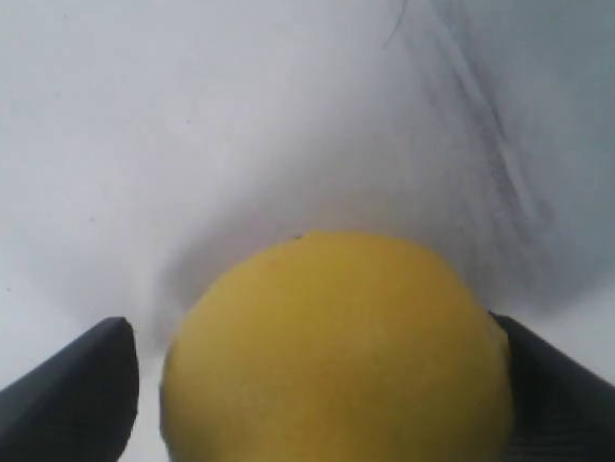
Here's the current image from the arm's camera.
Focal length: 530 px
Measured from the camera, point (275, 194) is 11.9 cm away.
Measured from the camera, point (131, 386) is 11.4 cm away.
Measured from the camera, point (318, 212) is 12.0 cm away.
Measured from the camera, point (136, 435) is 13.0 cm away.
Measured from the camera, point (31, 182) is 11.5 cm away.
